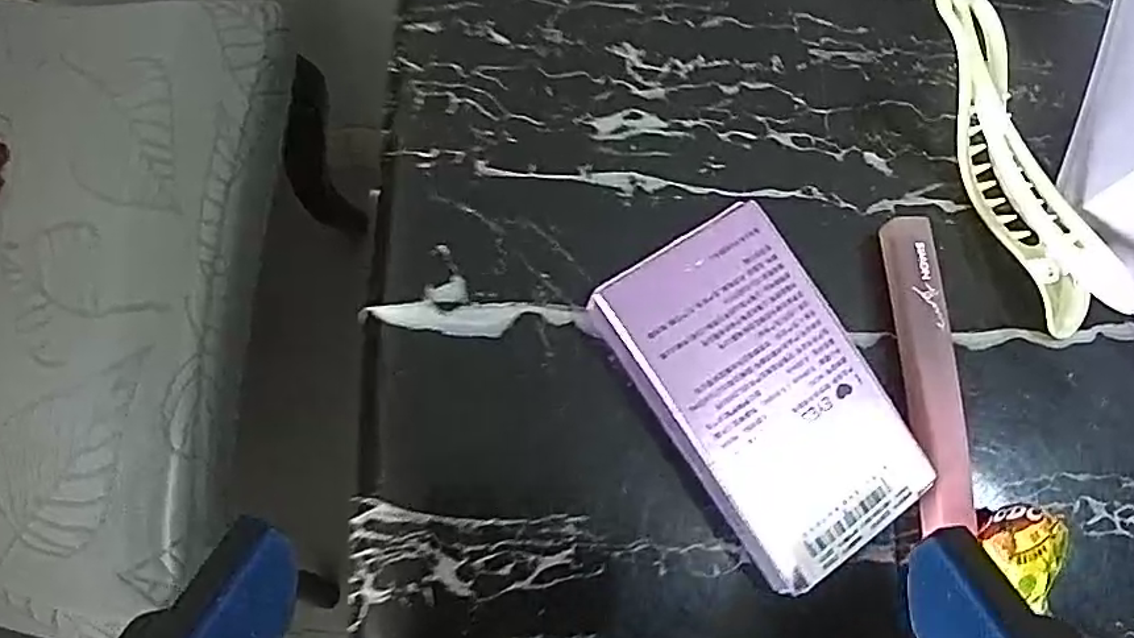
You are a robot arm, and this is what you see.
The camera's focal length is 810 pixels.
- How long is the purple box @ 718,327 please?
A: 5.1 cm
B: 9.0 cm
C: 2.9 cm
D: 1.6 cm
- B
